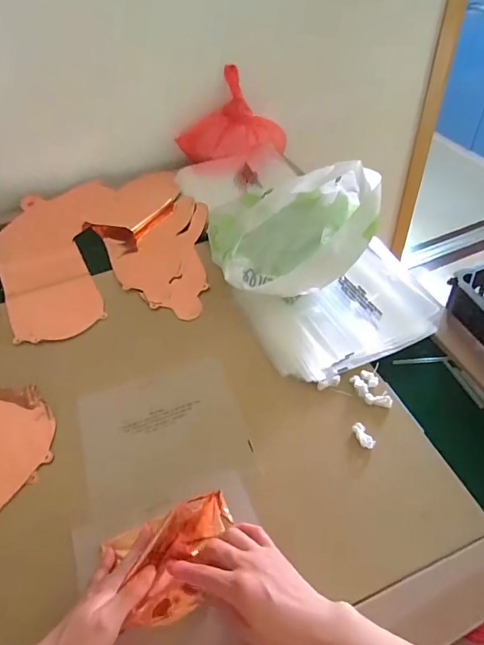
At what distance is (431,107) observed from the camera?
1259 mm

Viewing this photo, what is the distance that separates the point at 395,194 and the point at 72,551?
1.360m

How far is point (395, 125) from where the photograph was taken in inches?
50.76

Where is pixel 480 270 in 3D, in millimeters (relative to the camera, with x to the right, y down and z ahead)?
(363, -79, 659)

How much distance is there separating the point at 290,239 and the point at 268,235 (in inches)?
1.73

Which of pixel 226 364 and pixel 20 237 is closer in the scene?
pixel 226 364

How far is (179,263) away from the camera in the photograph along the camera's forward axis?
0.768m

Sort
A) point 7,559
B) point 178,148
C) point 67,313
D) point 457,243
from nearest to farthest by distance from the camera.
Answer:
point 7,559 < point 67,313 < point 178,148 < point 457,243

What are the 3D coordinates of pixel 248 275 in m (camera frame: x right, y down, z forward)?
(0.011, -0.072, 0.659)

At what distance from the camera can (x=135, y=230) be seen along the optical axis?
85.7cm

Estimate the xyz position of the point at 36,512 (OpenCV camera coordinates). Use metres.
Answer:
(-0.236, 0.218, 0.497)

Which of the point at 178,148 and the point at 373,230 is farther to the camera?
the point at 178,148

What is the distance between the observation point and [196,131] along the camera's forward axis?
37.54 inches

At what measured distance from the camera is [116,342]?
0.651m

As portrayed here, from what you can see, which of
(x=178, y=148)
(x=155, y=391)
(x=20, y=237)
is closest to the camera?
(x=155, y=391)

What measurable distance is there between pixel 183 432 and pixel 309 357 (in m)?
0.198

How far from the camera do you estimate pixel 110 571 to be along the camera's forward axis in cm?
43.7

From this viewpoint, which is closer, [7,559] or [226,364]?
[7,559]

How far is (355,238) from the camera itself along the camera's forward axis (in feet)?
2.088

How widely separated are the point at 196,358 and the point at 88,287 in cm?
25.8

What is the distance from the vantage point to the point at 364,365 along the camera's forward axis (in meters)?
0.585

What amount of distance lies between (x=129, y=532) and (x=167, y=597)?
76 mm

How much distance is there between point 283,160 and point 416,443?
0.636 m
